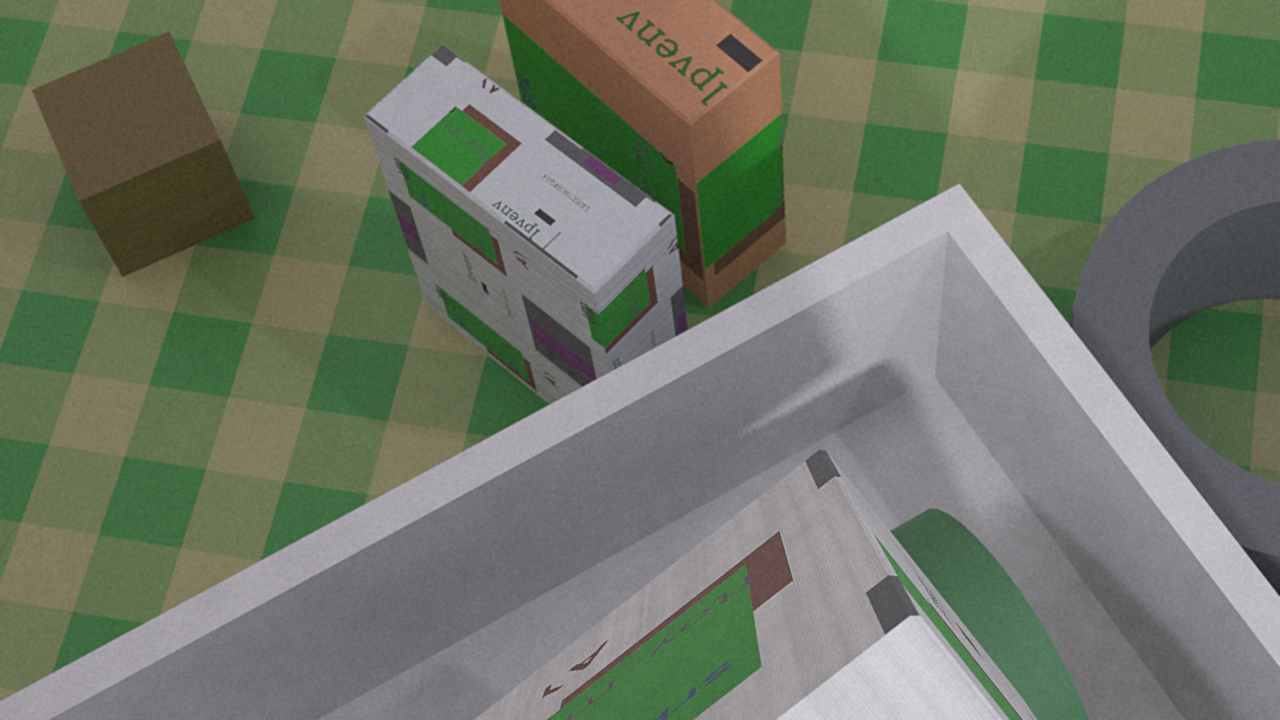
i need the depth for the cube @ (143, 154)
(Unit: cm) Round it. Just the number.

57

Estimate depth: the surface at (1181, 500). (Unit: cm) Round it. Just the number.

46

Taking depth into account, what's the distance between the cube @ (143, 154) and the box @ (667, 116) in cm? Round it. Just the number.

15

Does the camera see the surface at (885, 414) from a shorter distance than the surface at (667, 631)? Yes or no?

no

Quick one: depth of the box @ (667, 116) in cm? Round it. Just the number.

51

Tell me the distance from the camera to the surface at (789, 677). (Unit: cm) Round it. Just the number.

26

